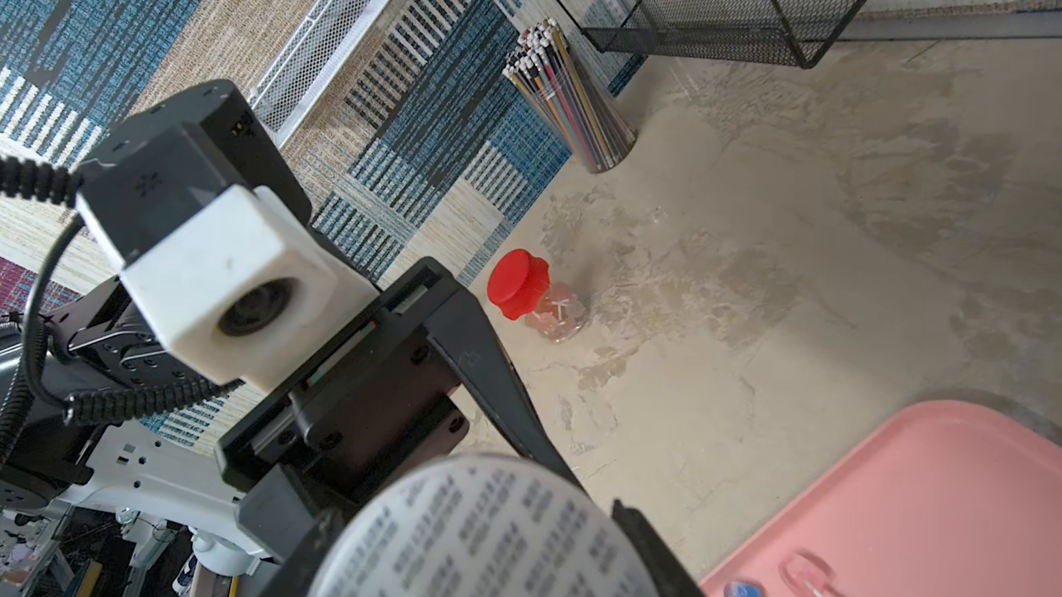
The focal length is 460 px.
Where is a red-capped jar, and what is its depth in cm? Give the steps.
Position in the image: (525, 292)
Opposite edges: (498, 262), (572, 335)
Span in the image = sqrt((572 - 498)^2 + (335 - 262)^2) = 104 px
Physical span: about 11.6 cm
Distance = focal length * physical span / span in the image = 460 * 11.6 / 104 = 51.3 cm
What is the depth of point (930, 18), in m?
0.414
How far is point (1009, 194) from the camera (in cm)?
30.9
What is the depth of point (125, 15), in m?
0.551
